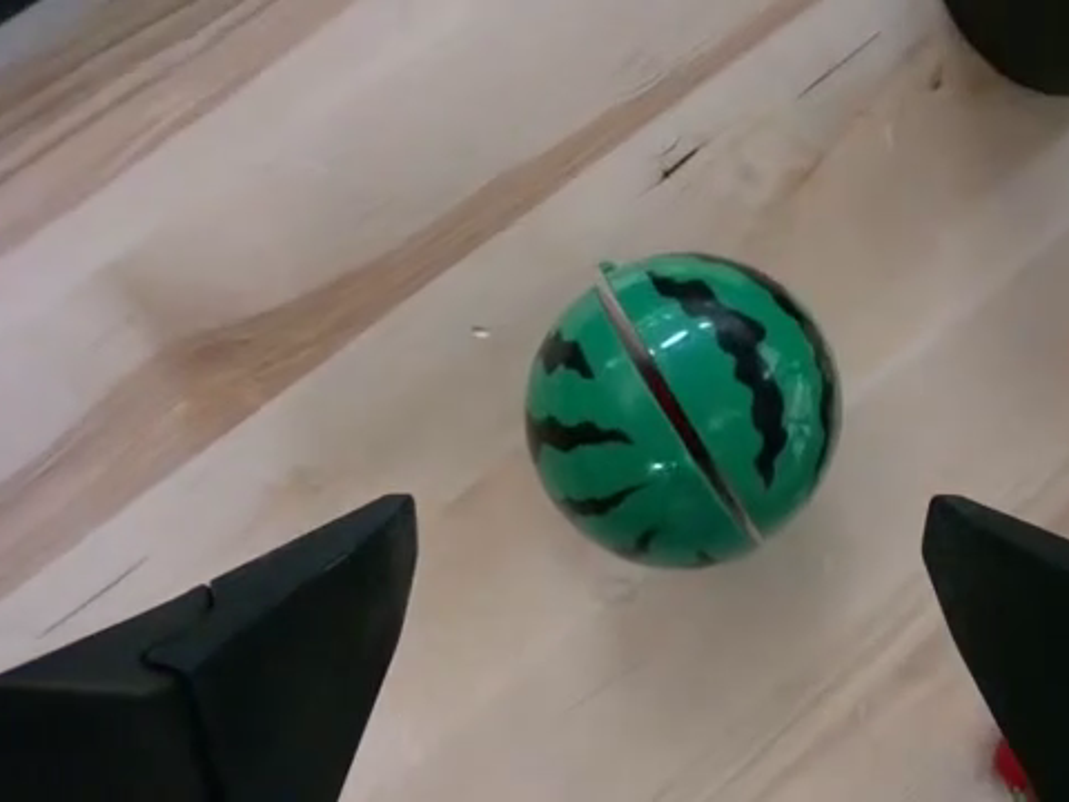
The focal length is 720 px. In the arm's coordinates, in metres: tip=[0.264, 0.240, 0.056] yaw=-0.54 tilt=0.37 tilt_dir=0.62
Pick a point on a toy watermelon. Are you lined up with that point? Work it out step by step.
Toy watermelon: pixel (680, 411)
Where the gripper would land: (667, 518)
Offset right in the picture: about 0.002 m
Offset up in the picture: about 0.019 m
Picture right, in the arm's axes = (cos(yaw), sin(yaw)) = (cos(-0.54), sin(-0.54)) = (0.858, -0.514)
Picture up, in the arm's axes = (-sin(yaw), cos(yaw)) = (0.514, 0.858)
Move = offset right * picture right + offset up * picture up = 0.002 * (0.858, -0.514) + 0.019 * (0.514, 0.858) = (0.011, 0.015) m
Target = tip + move = (0.264, 0.240) + (0.011, 0.015) = (0.275, 0.255) m
Distance to move = sqrt(0.011^2 + 0.015^2) = 0.019 m
Lined up (within 0.02 m)? 0.019 < 0.02, so yes
